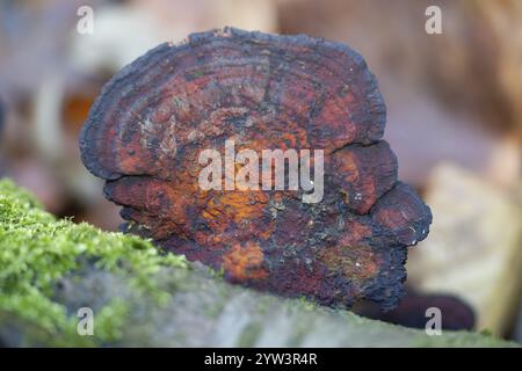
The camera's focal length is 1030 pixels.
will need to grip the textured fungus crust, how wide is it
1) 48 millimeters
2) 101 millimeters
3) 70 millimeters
3
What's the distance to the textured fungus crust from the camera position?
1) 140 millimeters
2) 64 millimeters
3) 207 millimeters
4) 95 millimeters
3
